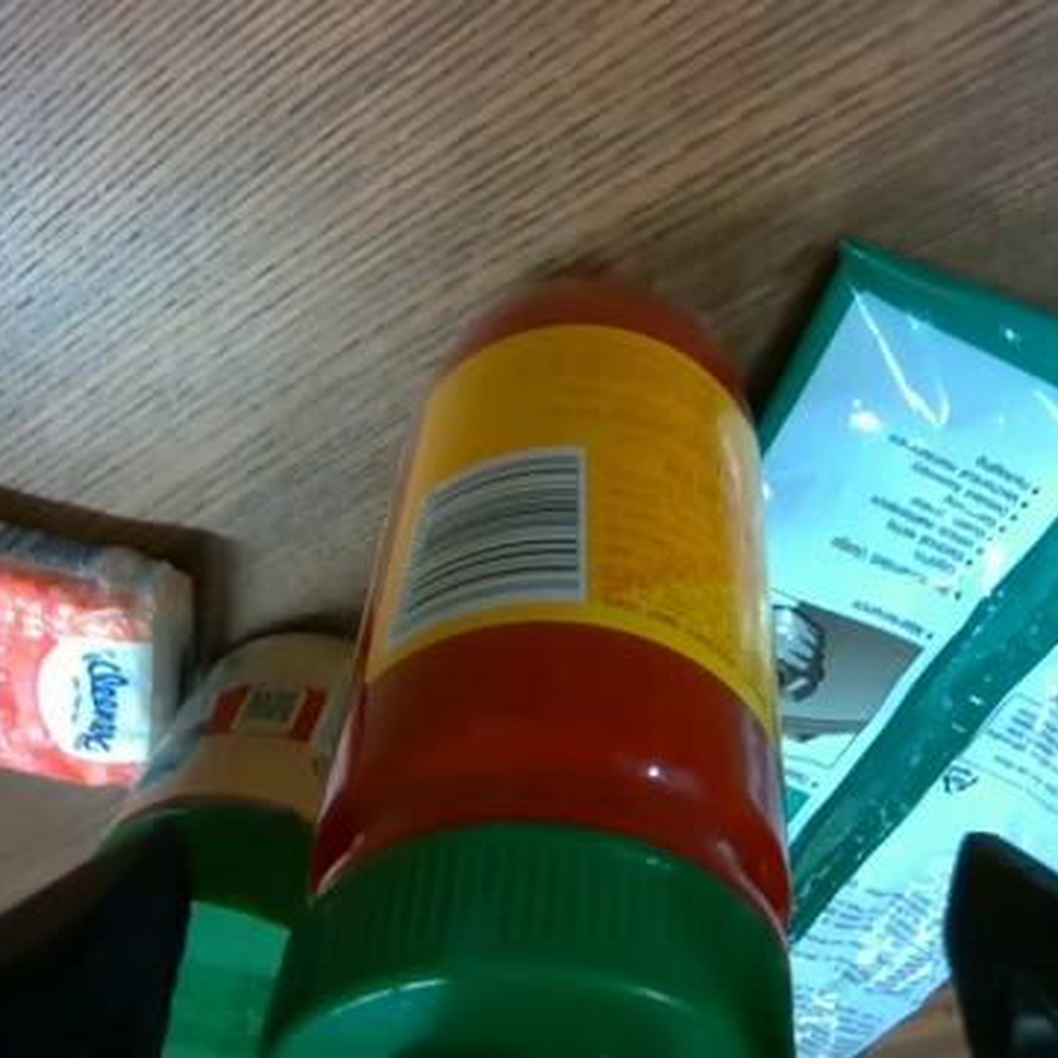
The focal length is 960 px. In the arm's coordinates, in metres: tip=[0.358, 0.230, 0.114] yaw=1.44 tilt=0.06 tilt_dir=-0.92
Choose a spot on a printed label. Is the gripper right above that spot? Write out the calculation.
Printed label: at (580, 512)
Spot straight below the gripper: (596, 425)
Error right in the image: about 0.000 m
Error up in the image: about 0.028 m, after correcting for the viewing angle (in raw pixels, the point is below the landing spot)
Image right, in the arm's axes = (cos(yaw), sin(yaw)) = (cos(1.44), sin(1.44)) = (0.130, 0.991)
Image up, in the arm's axes = (-sin(yaw), cos(yaw)) = (-0.991, 0.130)
Move = error right * image right + error up * image up = 0.000 * (0.130, 0.991) + 0.028 * (-0.991, 0.130) = (-0.028, 0.004) m
New position = tip + move = (0.358, 0.230) + (-0.028, 0.004) = (0.330, 0.234) m
Distance to move = sqrt((-0.028)^2 + 0.004^2) = 0.028 m
Lined up (within 0.02 m)? 0.028 >= 0.02, so no
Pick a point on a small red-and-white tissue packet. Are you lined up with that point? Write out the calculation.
Small red-and-white tissue packet: at (10, 630)
Spot straight below the gripper: (596, 425)
Error right in the image: about -0.128 m
Error up in the image: about -0.041 m
Image right, in the arm's axes = (cos(yaw), sin(yaw)) = (cos(1.44), sin(1.44)) = (0.130, 0.991)
Image up, in the arm's axes = (-sin(yaw), cos(yaw)) = (-0.991, 0.130)
Move = error right * image right + error up * image up = -0.128 * (0.130, 0.991) + (-0.041) * (-0.991, 0.130) = (0.024, -0.132) m
New position = tip + move = (0.358, 0.230) + (0.024, -0.132) = (0.382, 0.098) m
Distance to move = sqrt(0.024^2 + (-0.132)^2) = 0.134 m
Lined up (within 0.02 m)? 0.134 >= 0.02, so no
